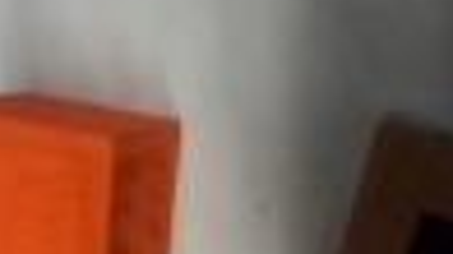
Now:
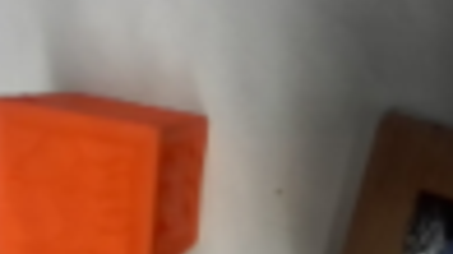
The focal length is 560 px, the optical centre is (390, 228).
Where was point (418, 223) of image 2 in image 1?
[420, 250]
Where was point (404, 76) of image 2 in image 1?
[406, 79]
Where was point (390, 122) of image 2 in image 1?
[389, 130]
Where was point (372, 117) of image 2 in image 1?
[368, 126]
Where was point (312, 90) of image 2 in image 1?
[300, 93]
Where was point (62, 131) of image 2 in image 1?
out of view
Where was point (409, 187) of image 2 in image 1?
[409, 208]
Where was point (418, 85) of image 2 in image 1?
[422, 89]
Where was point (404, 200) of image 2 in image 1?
[404, 224]
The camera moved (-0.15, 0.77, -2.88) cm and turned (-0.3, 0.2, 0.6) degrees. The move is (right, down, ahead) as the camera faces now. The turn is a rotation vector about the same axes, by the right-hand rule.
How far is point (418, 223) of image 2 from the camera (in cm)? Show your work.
Match in image 1: (420, 250)
Lens distortion: small
With the camera's turn undone = (420, 250) rotated by (0.3, -0.2, -0.6) degrees = (418, 247)
Shift in y = 247 - 223 = 24 px
Pixels from centre = 247 - 228 = 19 px
Depth = (focal length × move down - pixels from centre × move ahead) / shift = (560 × 0.77 - 19 × (-2.88)) / 24 = (431.2 - (-54.72)) / 24 = 485.92 / 24 = 20.2 cm
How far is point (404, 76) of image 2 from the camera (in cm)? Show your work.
Match in image 1: (406, 79)
Lens distortion: small
With the camera's turn undone = (406, 79) rotated by (0.3, -0.2, -0.6) degrees = (402, 76)
Shift in x = 402 - 404 = -2 px, too small to triangulate
Depth ≈ 22.6 cm
